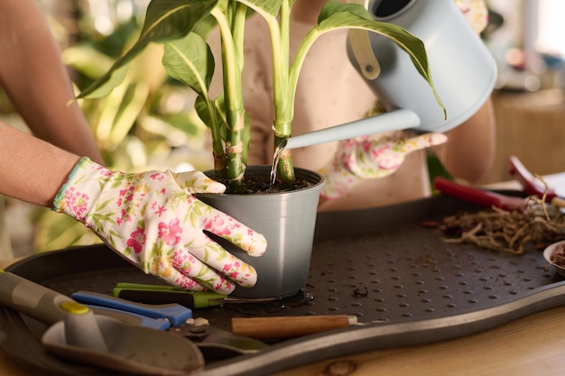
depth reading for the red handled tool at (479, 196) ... 138 cm.
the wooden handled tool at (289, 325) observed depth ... 95 cm.
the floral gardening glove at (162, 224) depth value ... 99 cm.
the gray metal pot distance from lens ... 104 cm.
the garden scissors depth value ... 97 cm.
